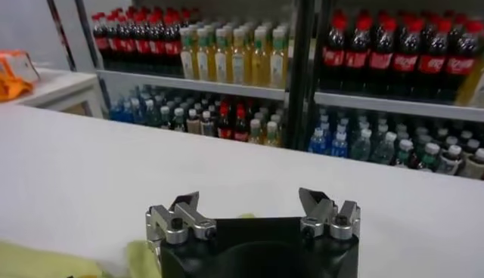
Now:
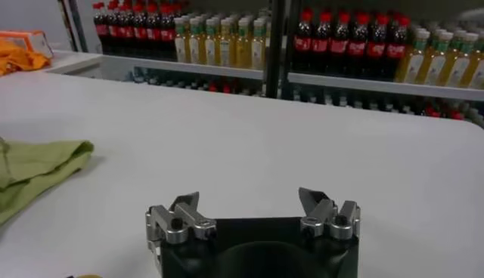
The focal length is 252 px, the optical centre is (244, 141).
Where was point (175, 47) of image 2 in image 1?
[181, 61]
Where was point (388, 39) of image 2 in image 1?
[450, 51]
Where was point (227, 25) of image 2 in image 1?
[241, 35]
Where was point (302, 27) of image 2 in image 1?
[333, 37]
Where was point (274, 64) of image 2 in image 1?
[298, 81]
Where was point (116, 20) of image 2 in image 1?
[116, 31]
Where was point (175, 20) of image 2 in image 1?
[180, 30]
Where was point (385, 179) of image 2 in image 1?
out of view
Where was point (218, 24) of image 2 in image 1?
[230, 35]
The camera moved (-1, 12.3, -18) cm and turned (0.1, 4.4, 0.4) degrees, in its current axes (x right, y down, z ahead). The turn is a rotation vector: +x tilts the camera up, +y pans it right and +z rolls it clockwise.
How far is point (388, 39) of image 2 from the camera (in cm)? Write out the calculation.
In image 1: (450, 51)
Lens distortion: small
Corrected for the turn = (450, 51) rotated by (-0.1, -4.4, -0.4) degrees = (419, 55)
Shift in x = 419 - 388 = 31 px
Pixels from centre = 419 - 244 = 175 px
Depth = (focal length * move right - pixels from centre * move ahead) / shift = (252 * (-1) - 175 * (-18)) / 31 = (-252 - (-3150)) / 31 = 2898 / 31 = 93.5 cm
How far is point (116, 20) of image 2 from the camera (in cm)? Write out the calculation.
In image 1: (116, 31)
Lens distortion: small
Corrected for the turn = (116, 31) rotated by (-0.1, -4.4, -0.4) degrees = (90, 28)
Shift in x = 90 - 116 = -26 px
Pixels from centre = 90 - 244 = -154 px
Depth = (focal length * move right - pixels from centre * move ahead) / shift = (252 * (-1) - (-154) * (-18)) / (-26) = (-252 - 2772) / (-26) = -3024 / (-26) = 116.3 cm
